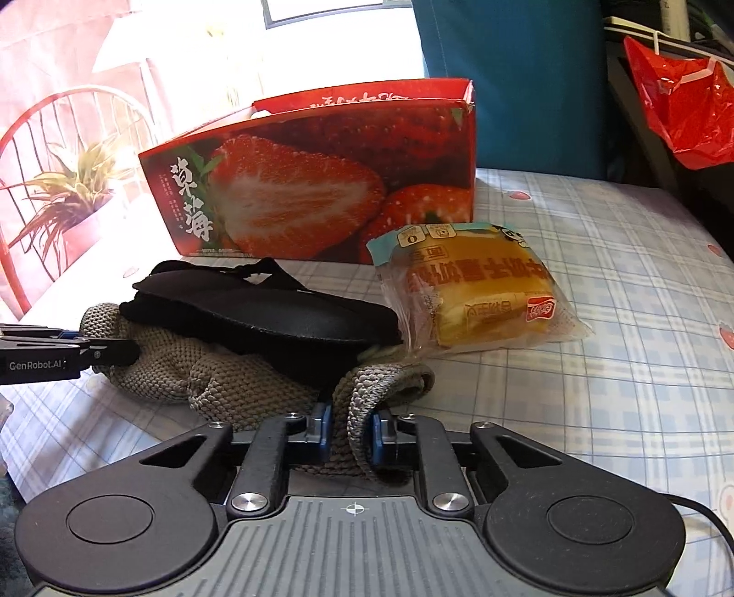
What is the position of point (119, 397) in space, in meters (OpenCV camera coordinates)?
(-0.171, 0.056, 0.207)

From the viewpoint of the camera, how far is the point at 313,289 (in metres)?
0.266

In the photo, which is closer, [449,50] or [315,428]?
[315,428]

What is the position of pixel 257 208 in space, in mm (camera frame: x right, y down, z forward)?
(-78, -94, 268)

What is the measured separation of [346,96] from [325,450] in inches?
16.89

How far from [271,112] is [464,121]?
0.349m

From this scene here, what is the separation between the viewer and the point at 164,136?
0.581 m

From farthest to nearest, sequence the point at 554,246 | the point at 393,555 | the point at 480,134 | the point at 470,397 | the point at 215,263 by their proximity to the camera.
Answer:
the point at 480,134
the point at 215,263
the point at 554,246
the point at 470,397
the point at 393,555

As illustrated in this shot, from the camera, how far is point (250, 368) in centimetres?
17.6

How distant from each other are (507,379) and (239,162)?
245 mm

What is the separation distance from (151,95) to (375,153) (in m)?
0.645

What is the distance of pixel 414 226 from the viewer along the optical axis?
0.216m

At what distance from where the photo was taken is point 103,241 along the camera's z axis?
0.475 meters

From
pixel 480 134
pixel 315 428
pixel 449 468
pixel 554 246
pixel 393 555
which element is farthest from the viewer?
pixel 480 134

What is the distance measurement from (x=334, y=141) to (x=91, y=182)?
54.1 cm

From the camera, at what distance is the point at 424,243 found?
20.4cm

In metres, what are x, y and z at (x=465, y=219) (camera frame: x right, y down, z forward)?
(0.079, -0.070, 0.218)

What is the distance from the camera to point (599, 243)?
0.252 meters

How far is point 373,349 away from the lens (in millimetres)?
161

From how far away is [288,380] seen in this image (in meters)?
0.172

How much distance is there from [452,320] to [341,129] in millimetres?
141

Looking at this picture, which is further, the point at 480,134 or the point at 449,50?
the point at 480,134

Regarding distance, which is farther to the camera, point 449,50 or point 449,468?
point 449,50
